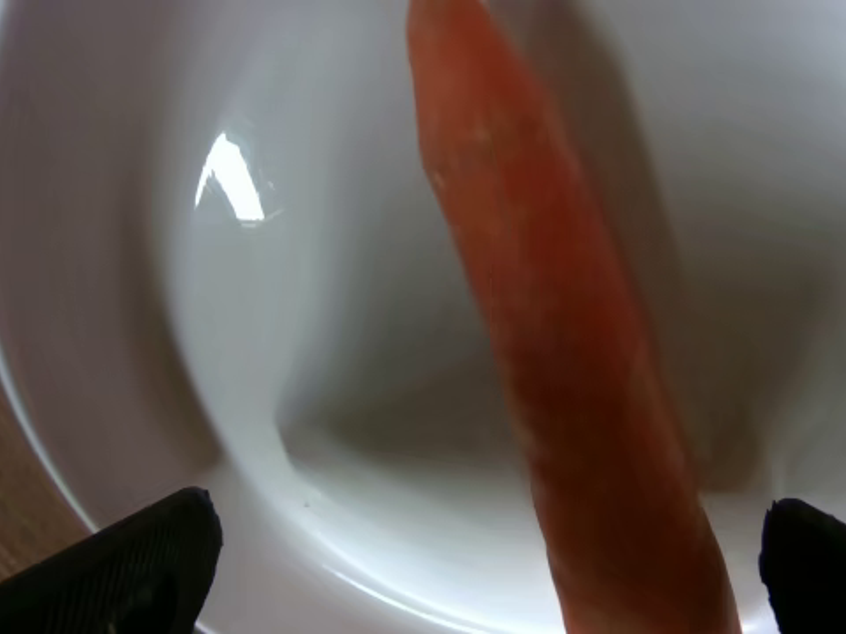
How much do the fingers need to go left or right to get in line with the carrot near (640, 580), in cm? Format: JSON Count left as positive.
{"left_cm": -2.2}
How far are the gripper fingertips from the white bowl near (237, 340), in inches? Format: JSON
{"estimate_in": 2.0}
